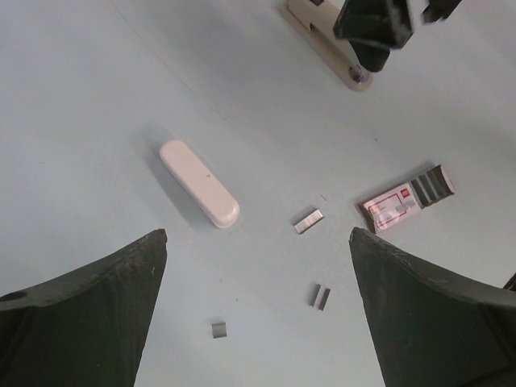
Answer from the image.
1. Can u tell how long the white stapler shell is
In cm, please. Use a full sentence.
The maximum extent of the white stapler shell is roughly 10.5 centimeters.
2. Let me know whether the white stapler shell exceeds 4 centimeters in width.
No.
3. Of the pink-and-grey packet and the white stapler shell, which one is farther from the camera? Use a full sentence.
Of the white stapler shell and the pink-and-grey packet, the camera is farther from the pink-and-grey packet.
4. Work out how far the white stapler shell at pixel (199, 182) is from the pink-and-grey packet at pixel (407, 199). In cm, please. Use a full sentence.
The Euclidean distance from the white stapler shell to the pink-and-grey packet measures 25.0 centimeters.
